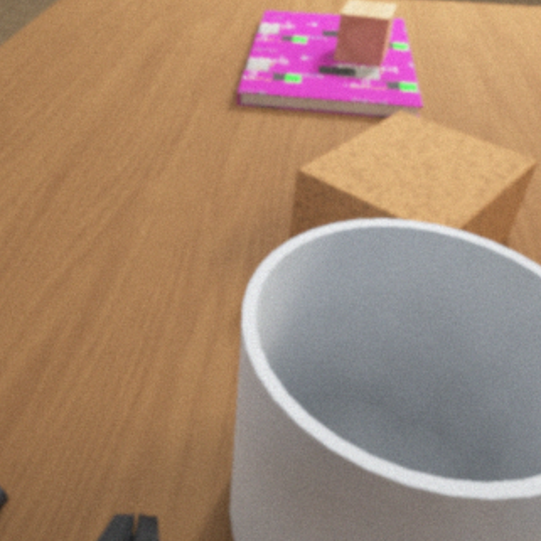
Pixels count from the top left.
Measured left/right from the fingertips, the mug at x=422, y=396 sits 9 centimeters right.
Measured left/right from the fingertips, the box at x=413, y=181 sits 11 centimeters right.
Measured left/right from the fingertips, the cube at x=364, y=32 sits 13 centimeters right.
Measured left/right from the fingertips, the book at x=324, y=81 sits 10 centimeters right.
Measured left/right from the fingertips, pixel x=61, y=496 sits 3 centimeters left.
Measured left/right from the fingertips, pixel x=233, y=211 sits 3 centimeters right.
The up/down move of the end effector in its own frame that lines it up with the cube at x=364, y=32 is 21 centimeters up.
